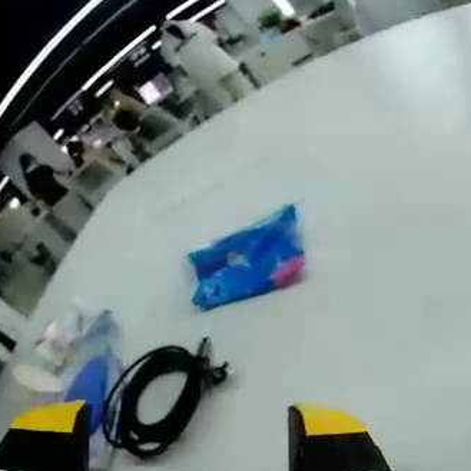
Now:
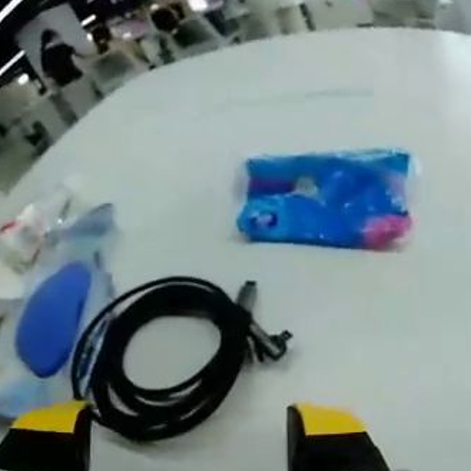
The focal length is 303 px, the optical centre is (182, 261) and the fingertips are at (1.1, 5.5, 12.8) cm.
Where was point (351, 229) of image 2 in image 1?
[265, 279]
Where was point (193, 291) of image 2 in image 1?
[170, 354]
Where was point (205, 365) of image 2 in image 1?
[179, 396]
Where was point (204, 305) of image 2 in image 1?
[177, 362]
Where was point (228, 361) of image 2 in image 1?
[191, 391]
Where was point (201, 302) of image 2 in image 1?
[176, 360]
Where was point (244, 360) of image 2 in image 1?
[201, 388]
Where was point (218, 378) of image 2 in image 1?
[187, 403]
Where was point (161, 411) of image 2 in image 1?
[157, 431]
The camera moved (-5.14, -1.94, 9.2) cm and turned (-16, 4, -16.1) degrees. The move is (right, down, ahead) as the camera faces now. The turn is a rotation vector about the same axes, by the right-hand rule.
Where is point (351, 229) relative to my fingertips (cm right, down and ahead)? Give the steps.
In image 1: (265, 279)
Lens distortion: too large to triangulate
Depth by eye ≈ 17.7 cm
Right of the camera ≈ 11.1 cm
Down from the camera ≈ -2.1 cm
From the fingertips = (right, down, depth) - fingertips = (11.1, -2.1, 17.7) - (1.1, 5.5, 12.8) = (10.0, -7.6, 4.9) cm
Would the fingertips close on that exact spot? no
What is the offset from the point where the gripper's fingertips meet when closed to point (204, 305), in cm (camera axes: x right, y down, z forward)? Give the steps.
In image 1: (177, 362)
Lens distortion: small
Without the rotation = (177, 362) rotated by (16, -4, 16.1) degrees = (142, 267)
Disparity in x = 142 - 204 = -62 px
Pixels from centre = 142 - 182 = -40 px
Depth = (focal length · move right - pixels from centre · move ahead) / disparity = (303 · (-5.14) - (-40) · 9.2) / (-62) = (-1557.42 - (-368)) / (-62) = -1189.42 / (-62) = 19.2 cm
Right of the camera = (x - centre x) · depth / focal length = (204 - 182) · 19.2 / 303 = 1.4 cm
Down from the camera = (y - centre y) · depth / focal length = (305 - 261) · 19.2 / 303 = 2.8 cm
From the fingertips = (right, down, depth) - fingertips = (1.4, 2.8, 19.2) - (1.1, 5.5, 12.8) = (0.3, -2.7, 6.4) cm
Would the fingertips close on that exact spot? no
